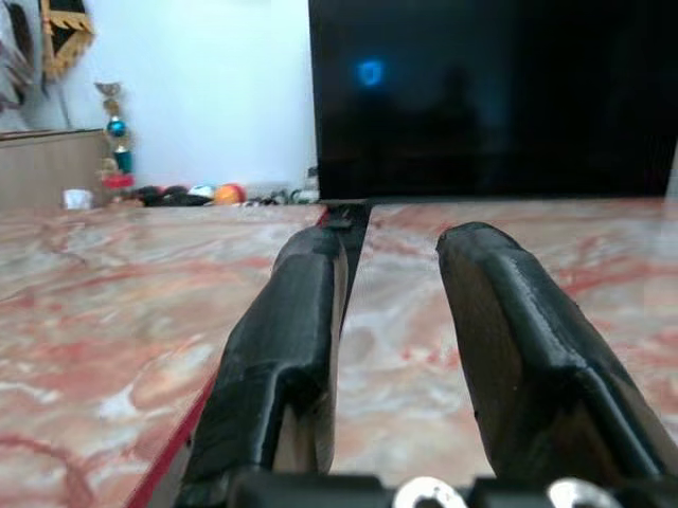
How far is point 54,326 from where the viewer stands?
0.496 meters

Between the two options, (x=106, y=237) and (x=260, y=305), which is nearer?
(x=260, y=305)

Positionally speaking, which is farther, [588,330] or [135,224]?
[135,224]

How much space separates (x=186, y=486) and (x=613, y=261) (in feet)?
2.183

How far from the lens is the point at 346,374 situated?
380 mm

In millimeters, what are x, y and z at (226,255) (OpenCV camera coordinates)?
(-183, 11, 703)

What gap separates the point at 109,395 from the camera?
14.62 inches

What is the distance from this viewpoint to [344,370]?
0.383 meters

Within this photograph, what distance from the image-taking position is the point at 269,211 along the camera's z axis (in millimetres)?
980

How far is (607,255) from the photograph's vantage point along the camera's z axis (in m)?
0.608

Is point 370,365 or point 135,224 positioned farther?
point 135,224

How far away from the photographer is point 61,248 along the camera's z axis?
783mm

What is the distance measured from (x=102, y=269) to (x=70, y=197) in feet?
3.049

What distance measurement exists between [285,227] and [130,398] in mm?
526

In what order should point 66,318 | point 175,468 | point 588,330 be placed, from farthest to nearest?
point 66,318 > point 175,468 > point 588,330

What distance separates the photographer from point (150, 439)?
0.318 meters

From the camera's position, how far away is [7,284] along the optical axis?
62.7cm

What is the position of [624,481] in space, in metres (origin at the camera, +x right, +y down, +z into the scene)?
(0.038, 0.031, 0.057)

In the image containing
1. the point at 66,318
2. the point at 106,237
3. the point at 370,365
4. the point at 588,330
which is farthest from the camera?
the point at 106,237

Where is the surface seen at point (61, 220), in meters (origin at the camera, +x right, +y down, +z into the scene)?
(-0.640, -0.066, 0.987)

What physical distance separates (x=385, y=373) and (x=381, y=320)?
0.096 m

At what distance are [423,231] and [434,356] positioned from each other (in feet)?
1.306

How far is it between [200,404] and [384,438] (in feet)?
0.527
